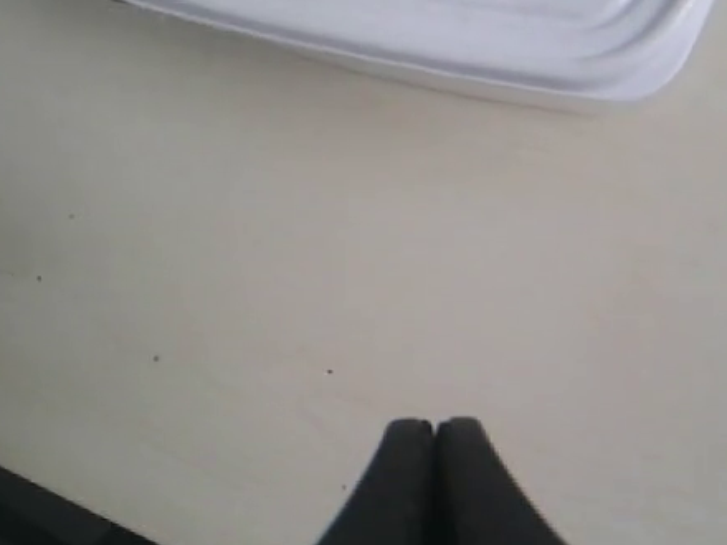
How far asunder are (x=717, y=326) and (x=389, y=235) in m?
0.104

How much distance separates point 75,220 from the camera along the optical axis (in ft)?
1.064

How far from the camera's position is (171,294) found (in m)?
0.301

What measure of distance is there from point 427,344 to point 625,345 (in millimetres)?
62

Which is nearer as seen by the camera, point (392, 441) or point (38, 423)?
point (392, 441)

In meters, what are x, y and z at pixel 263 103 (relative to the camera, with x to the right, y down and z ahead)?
(-0.035, -0.060, 0.291)

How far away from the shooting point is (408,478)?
0.318 ft

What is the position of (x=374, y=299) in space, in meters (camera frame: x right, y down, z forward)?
(0.004, 0.009, 0.266)

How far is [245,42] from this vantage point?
30.1 cm

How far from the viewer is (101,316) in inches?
12.43

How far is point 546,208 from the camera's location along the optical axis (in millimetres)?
244

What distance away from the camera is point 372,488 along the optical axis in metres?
0.095

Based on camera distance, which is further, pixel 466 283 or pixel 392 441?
pixel 466 283

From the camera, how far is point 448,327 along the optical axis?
0.840 ft

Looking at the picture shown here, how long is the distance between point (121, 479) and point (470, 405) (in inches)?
5.42

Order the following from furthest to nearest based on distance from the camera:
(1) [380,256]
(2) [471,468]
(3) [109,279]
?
(3) [109,279] > (1) [380,256] > (2) [471,468]

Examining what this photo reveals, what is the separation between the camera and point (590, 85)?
0.581 ft

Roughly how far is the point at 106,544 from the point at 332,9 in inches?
8.52

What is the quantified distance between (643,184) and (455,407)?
0.089 metres

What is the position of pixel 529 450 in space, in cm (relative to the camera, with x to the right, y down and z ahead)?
(5.0, 5.4, 24.4)

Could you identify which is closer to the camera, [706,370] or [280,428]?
[706,370]

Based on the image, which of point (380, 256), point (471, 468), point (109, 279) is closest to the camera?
point (471, 468)
